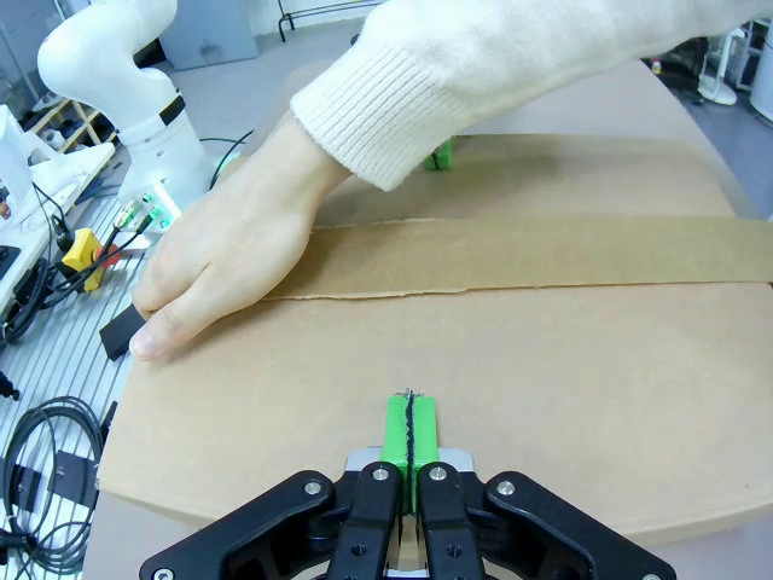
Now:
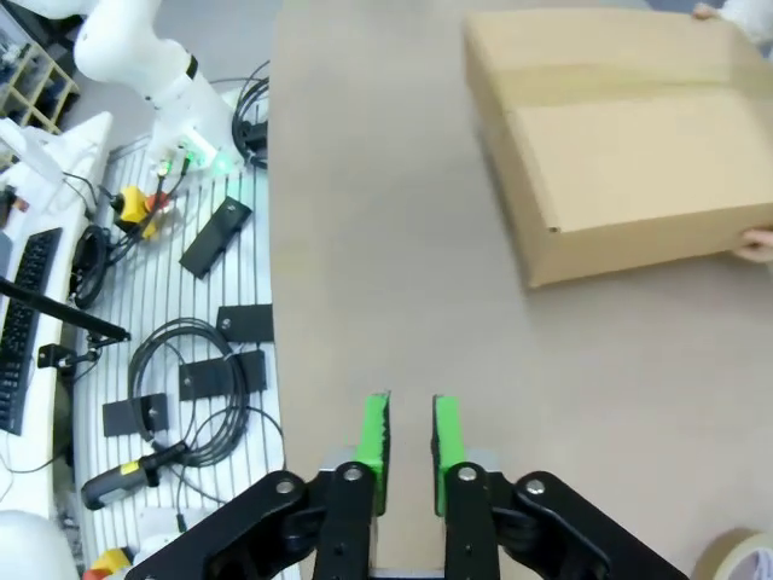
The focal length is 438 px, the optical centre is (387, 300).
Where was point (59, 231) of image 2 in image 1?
[17, 251]
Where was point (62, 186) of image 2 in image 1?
[39, 207]
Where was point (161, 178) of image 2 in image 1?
[115, 229]
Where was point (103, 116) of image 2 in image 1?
[104, 147]
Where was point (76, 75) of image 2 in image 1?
hidden
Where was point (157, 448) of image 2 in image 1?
[13, 528]
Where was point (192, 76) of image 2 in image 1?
[168, 120]
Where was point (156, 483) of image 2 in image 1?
[4, 562]
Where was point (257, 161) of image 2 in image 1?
hidden
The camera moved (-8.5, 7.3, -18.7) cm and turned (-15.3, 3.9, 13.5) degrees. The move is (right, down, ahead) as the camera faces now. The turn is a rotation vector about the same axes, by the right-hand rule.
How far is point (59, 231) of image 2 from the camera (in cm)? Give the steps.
Match in image 1: (17, 251)
Lens distortion: too large to triangulate
Depth ≈ 75.0 cm
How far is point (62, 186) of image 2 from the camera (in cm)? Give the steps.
Match in image 1: (39, 207)
Lens distortion: too large to triangulate
Depth ≈ 80.2 cm
